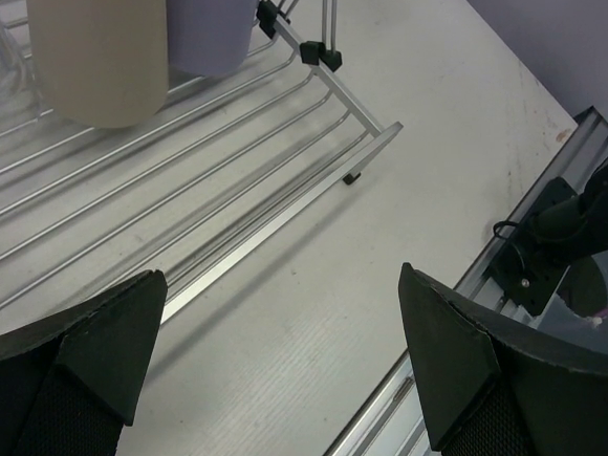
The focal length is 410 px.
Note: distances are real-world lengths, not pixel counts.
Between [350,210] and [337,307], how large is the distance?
0.095 meters

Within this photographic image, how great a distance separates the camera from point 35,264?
0.273 meters

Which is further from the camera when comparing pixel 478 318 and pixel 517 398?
pixel 478 318

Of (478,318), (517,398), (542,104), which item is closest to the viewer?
(517,398)

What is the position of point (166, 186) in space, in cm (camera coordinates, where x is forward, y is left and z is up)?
(32.8, 11.1, 3.4)

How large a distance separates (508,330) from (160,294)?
0.364 ft

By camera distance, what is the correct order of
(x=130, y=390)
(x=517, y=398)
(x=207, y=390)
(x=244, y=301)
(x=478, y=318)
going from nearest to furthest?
1. (x=517, y=398)
2. (x=478, y=318)
3. (x=130, y=390)
4. (x=207, y=390)
5. (x=244, y=301)

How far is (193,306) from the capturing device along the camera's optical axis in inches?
11.90

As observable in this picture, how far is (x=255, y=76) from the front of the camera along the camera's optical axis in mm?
404

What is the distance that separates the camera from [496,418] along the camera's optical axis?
7.6 cm

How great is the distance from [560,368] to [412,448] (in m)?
0.307

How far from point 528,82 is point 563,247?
0.981 feet

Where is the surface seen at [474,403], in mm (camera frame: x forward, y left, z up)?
(85, -35, -36)

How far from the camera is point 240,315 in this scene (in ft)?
1.028

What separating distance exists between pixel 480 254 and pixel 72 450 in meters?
0.423

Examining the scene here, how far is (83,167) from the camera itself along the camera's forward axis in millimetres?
307

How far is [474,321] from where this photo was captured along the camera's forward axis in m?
0.091

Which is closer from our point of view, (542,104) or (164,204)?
(164,204)

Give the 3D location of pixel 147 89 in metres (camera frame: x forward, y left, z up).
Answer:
(0.267, 0.103, 0.091)

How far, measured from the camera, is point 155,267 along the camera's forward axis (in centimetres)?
30.2

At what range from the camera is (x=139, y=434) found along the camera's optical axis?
0.261 m

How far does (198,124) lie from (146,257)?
0.426 feet

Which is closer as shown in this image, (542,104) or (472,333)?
(472,333)
